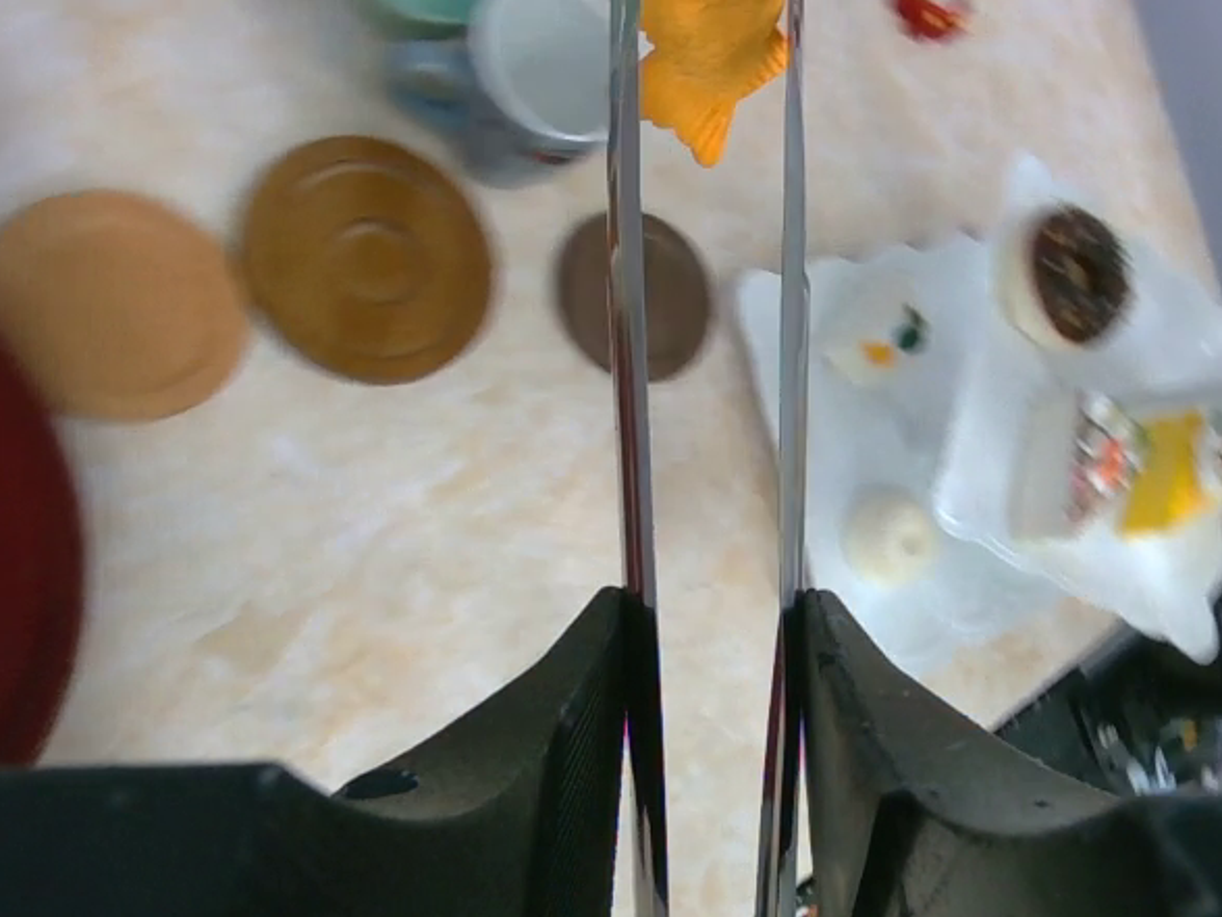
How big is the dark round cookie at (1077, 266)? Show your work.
Physical size ≈ 6.3 cm
Opposite edges: (1058, 208), (1101, 336)
Size in the image = √((1101 − 1058)² + (336 − 208)²) = 135 px
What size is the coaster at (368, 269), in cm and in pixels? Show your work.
Physical size ≈ 10.4 cm
Opposite edges: (285, 339), (445, 179)
Size in the image = √((445 − 285)² + (339 − 179)²) = 226 px
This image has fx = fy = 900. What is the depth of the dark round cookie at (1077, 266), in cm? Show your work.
Depth = focal length × physical size ÷ size in the image = 900 × 6.3 ÷ 135 = 42.0 cm
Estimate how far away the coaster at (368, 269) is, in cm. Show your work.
Depth = focal length × physical size ÷ size in the image = 900 × 10.4 ÷ 226 = 41.4 cm
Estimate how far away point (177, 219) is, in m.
0.358
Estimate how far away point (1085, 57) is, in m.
0.698
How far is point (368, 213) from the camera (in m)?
0.396
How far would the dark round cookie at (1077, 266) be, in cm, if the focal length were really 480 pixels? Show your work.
Depth = focal length × physical size ÷ size in the image = 480 × 6.3 ÷ 135 = 22.4 cm
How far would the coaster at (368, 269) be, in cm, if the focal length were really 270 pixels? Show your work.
Depth = focal length × physical size ÷ size in the image = 270 × 10.4 ÷ 226 = 12.4 cm
